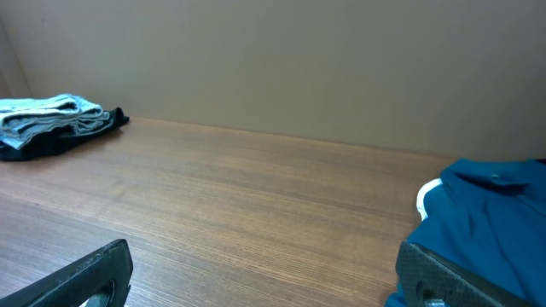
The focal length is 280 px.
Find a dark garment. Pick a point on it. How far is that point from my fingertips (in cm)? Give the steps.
Where the fingertips would meet: at (269, 254), depth ≈ 9.5 cm
Dark garment: at (52, 143), depth ≈ 56.7 cm
Ahead = object depth − fingertip depth = 56.7 − 9.5 = 47.2 cm
Right of the fingertips ≈ -45.1 cm
Down from the fingertips ≈ -5.3 cm
Total distance = √(ahead² + right² + down²) = √(47.2² + (-45.1)² + (-5.3)²) = 65.5 cm
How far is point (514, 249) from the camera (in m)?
0.319
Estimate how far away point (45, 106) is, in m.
0.554
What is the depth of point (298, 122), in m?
0.632
